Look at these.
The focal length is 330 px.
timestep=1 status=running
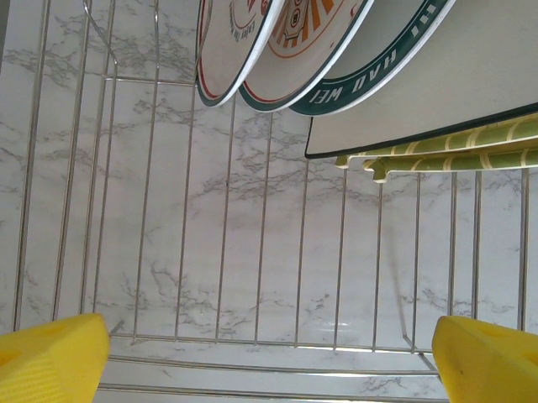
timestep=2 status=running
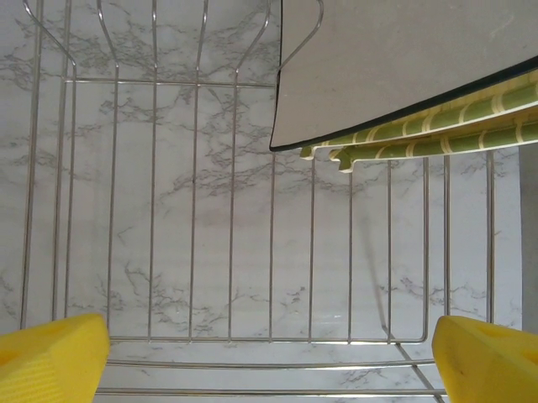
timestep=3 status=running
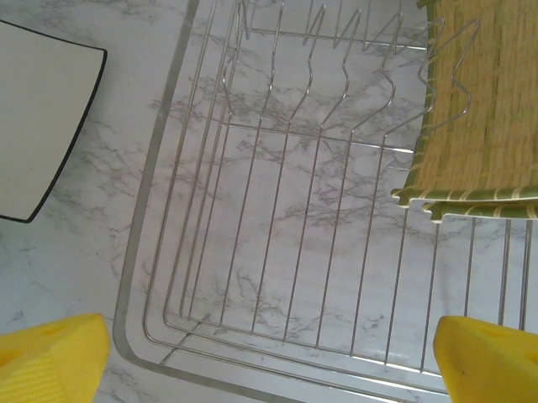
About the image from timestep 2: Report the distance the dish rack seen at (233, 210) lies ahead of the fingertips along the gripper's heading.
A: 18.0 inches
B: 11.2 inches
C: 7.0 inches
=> C
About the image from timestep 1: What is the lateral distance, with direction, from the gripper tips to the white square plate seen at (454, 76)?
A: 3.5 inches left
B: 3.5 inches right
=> B
